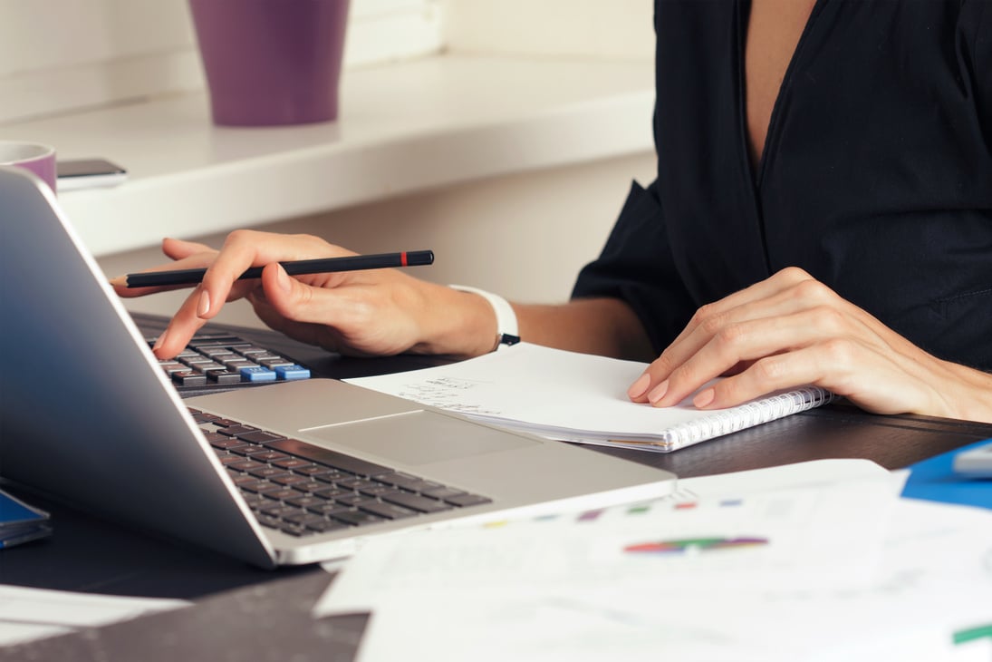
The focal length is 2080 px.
From the viewpoint, the black pencil at (285, 265) is farther than the laptop key at (330, 458) by approximately 0.7 ft.
Comparing the black smartphone and the spiral notebook, the smaller distance from the camera belongs to the spiral notebook.
By my estimate, the laptop keyboard at (321, 482) is 2.9 ft from the camera.
Point (405, 135) appears at a camera distance of 5.6 ft.
The distance from the camera to point (831, 14) is 4.1 ft.
